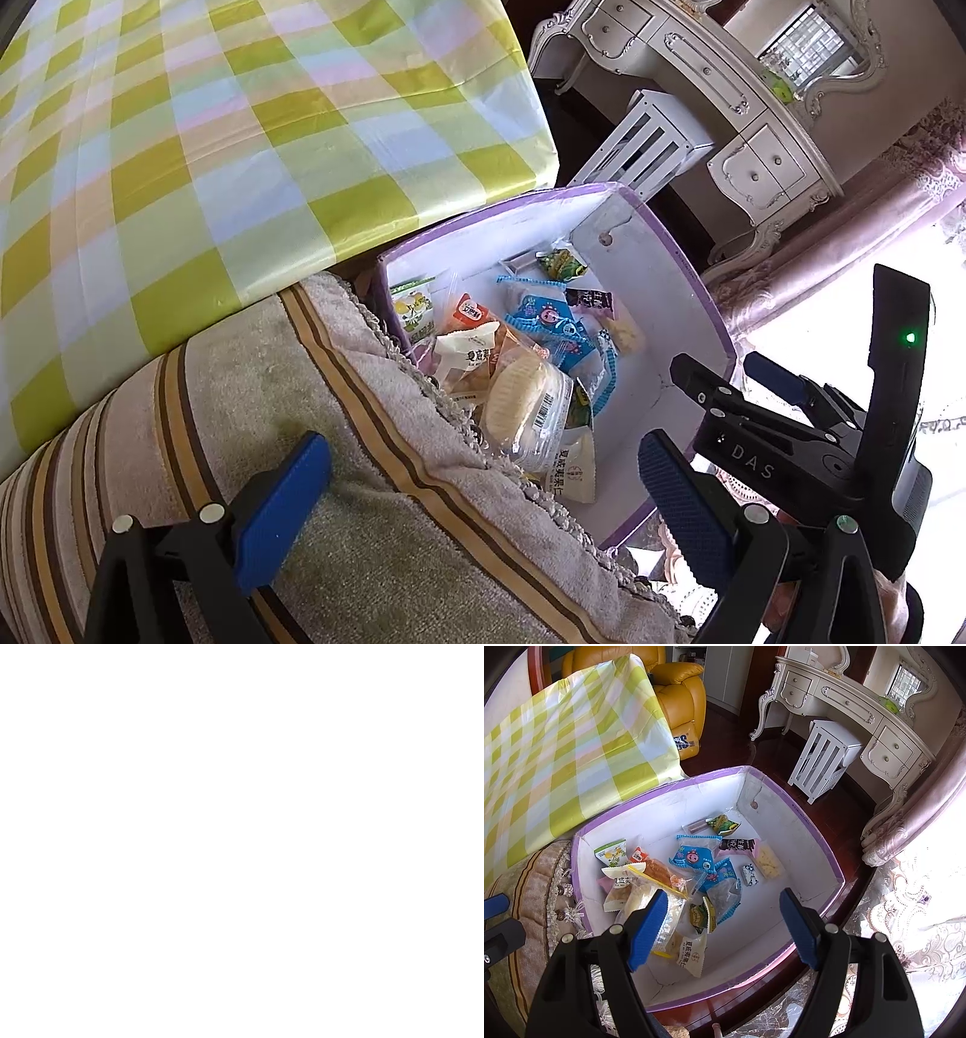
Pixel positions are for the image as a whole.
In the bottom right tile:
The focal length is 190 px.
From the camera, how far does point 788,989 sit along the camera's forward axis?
1.851ft

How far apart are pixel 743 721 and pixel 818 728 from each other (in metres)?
0.922

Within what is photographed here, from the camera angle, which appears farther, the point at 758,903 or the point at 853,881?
the point at 853,881

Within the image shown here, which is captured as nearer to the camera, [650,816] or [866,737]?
[650,816]

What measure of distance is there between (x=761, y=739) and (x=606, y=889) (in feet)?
5.382

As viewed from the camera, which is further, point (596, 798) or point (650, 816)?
point (650, 816)

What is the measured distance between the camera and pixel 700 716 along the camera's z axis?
36.50 inches

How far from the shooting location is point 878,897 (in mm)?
727

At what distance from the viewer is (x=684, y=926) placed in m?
0.258

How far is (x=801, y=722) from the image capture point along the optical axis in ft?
4.346

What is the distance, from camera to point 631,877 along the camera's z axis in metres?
0.220

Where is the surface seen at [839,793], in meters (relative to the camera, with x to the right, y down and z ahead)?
(0.919, -0.412, 1.238)

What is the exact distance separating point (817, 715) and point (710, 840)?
134.4cm

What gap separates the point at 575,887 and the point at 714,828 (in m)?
0.253

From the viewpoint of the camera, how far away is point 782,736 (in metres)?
1.540

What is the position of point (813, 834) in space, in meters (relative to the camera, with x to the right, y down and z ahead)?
(0.130, -0.015, 0.249)

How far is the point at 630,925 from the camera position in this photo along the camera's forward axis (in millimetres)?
75

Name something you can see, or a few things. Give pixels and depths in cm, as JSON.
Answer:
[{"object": "purple-rimmed box", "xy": [812, 833], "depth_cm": 25.0}, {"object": "snacks", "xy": [692, 867], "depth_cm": 27.8}]
